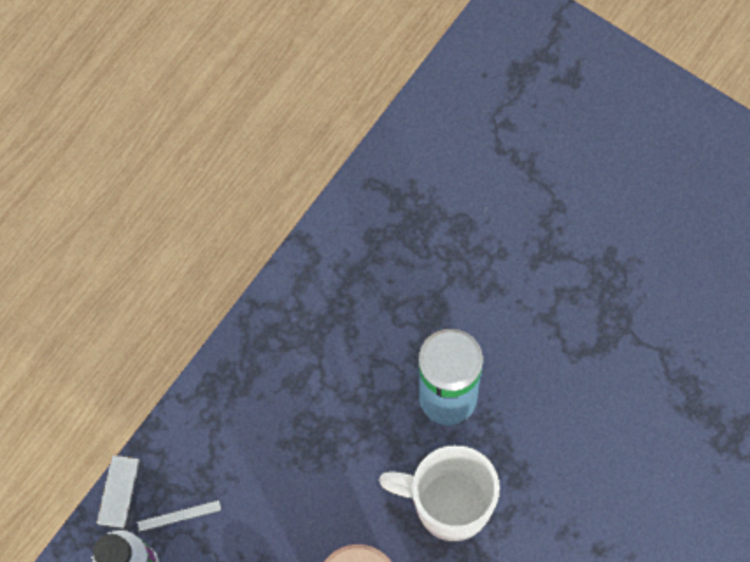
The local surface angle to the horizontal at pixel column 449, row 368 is 0°.
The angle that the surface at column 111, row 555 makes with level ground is 0°.
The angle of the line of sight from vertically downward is 20°.
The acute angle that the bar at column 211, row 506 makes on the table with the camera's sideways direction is 15°.
